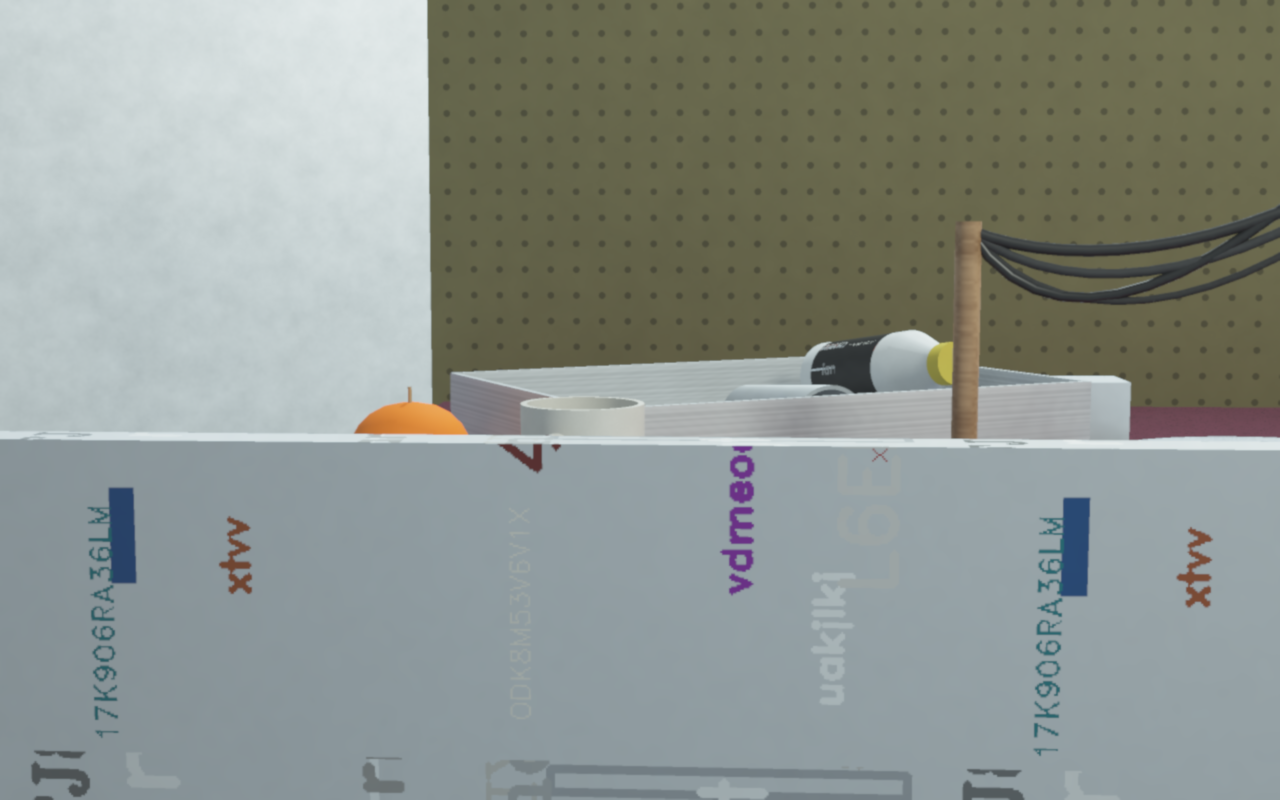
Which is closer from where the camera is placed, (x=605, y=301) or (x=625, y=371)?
(x=625, y=371)

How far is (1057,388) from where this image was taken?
1.19 m

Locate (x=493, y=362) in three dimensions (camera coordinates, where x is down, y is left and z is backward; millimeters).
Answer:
(-38, 149, -1741)

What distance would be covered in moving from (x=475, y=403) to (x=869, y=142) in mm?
641

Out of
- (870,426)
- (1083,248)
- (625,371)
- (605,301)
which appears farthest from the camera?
(605,301)

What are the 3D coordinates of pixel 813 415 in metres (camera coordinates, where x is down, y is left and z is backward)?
(0.010, -0.111, -1.099)

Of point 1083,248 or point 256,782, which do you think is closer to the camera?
point 256,782

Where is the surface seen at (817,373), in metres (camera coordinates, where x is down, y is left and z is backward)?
(-0.020, -0.134, -1.297)

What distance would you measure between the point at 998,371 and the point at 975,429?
0.33 metres

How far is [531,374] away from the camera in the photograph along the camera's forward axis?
50.65 inches

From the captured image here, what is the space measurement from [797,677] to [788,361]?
840 millimetres

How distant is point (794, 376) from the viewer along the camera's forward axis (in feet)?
4.57

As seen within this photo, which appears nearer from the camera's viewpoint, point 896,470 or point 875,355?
point 896,470

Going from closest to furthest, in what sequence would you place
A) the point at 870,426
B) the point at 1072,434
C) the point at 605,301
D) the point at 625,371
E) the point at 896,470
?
the point at 896,470 < the point at 870,426 < the point at 1072,434 < the point at 625,371 < the point at 605,301

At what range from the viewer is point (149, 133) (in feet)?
10.61

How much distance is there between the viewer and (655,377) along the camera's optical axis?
1.33 meters

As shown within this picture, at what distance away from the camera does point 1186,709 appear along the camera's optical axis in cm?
55.3

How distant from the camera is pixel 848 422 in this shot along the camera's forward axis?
111.2 centimetres

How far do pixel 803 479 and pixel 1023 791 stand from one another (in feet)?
0.41

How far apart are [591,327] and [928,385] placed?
1.917ft

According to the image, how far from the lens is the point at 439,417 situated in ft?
3.50

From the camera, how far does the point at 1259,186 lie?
1.68 m

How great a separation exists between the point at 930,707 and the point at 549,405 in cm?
40.6
